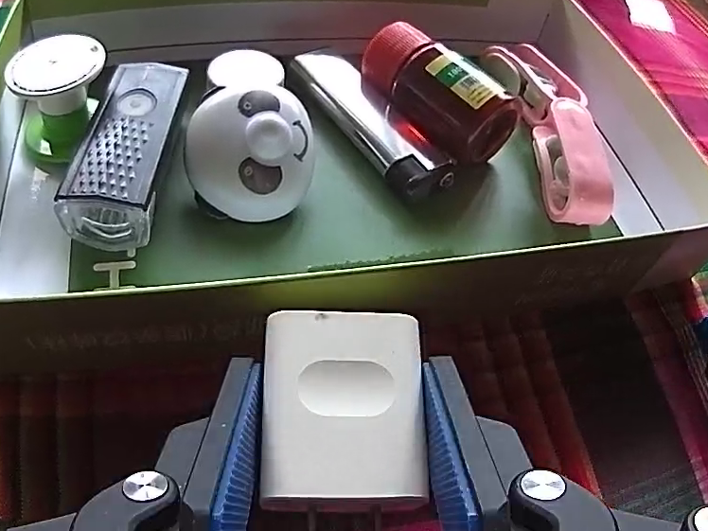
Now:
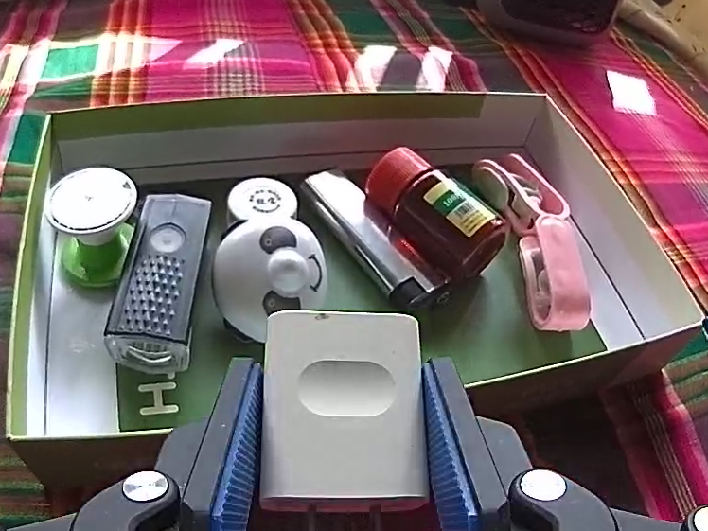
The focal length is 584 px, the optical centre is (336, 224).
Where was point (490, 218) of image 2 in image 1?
[499, 92]
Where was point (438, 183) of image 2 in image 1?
[441, 55]
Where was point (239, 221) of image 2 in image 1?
[218, 87]
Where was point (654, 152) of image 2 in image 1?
[675, 67]
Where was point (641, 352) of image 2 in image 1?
[669, 248]
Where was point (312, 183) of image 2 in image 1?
[304, 62]
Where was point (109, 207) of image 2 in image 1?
[73, 69]
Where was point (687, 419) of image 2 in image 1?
out of view
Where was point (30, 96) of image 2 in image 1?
out of view
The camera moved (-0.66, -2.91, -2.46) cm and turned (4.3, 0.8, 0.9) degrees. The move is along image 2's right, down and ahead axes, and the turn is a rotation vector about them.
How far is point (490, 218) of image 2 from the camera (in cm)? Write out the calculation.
In image 1: (499, 92)
Lens distortion: too large to triangulate
Estimated depth ≈ 21.7 cm
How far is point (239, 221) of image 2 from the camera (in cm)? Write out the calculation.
In image 1: (218, 87)
Lens distortion: small
With the camera's turn undone = (218, 87) rotated by (-4.3, -0.8, -0.9) degrees = (209, 134)
Shift in y = 134 - 221 = -87 px
Pixels from centre = 134 - 224 = -90 px
Depth = (focal length · move down - pixels from centre · move ahead) / shift = (584 · (-2.91) - (-90) · (-2.46)) / (-87) = (-1699.44 - 221.4) / (-87) = -1920.84 / (-87) = 22.1 cm
